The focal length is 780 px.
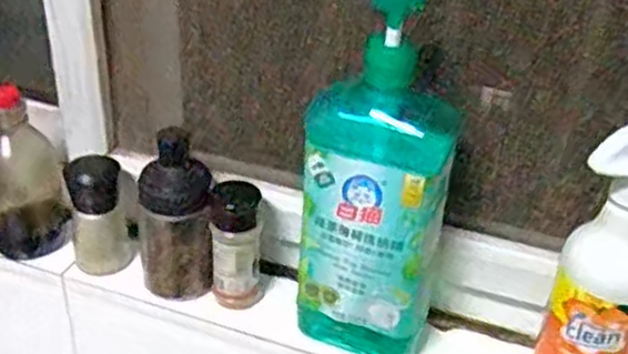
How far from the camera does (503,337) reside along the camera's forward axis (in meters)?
0.626

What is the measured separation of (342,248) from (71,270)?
265 millimetres

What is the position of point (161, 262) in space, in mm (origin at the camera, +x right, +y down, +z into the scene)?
(-123, 69, 630)

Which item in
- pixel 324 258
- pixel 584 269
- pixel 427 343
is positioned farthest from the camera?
pixel 427 343

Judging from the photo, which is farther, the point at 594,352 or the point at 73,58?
the point at 73,58

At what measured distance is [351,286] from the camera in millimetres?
562

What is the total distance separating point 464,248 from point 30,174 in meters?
0.370

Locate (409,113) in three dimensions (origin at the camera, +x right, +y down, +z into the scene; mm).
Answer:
(63, -42, 518)

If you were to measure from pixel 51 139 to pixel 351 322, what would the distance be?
299 mm

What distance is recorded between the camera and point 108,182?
63.6 cm

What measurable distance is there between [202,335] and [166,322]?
0.034 meters

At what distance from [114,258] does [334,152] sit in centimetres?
25.1

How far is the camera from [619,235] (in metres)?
0.485

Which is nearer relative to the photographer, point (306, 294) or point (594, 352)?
point (594, 352)

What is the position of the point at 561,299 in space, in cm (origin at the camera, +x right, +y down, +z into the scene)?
(16.4, 8.1, 51.9)

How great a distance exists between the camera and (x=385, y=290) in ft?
1.819

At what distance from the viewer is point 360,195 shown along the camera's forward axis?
1.707 feet

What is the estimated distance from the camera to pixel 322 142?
1.717 ft

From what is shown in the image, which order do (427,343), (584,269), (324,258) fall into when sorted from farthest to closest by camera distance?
(427,343) > (324,258) > (584,269)

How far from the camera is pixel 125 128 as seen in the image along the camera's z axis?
0.677 meters

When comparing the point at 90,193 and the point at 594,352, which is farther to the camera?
the point at 90,193

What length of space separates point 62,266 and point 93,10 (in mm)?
223

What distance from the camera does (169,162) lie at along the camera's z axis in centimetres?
60.7
